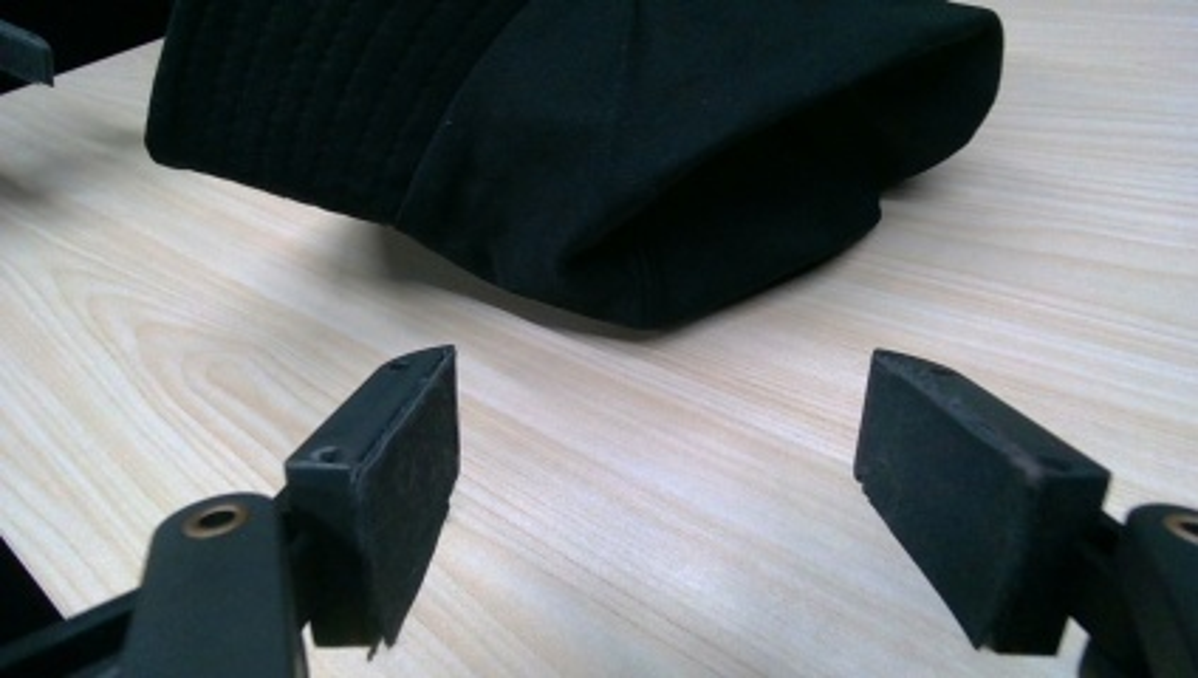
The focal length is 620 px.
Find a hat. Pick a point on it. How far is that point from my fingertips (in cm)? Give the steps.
Where the fingertips would meet: pixel (646, 374), depth: about 11.2 cm
Hat: pixel (591, 142), depth: about 17.5 cm
Forward = object depth - fingertip depth = 17.5 - 11.2 = 6.3 cm
Right of the fingertips: about -1.1 cm
Down from the fingertips: about -6.3 cm
Total distance = sqrt(forward^2 + right^2 + down^2) = sqrt(6.3^2 + (-1.1)^2 + (-6.3)^2) = 9.0 cm
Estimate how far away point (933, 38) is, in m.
0.177
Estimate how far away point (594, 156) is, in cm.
17.5
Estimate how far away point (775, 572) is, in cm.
13.9
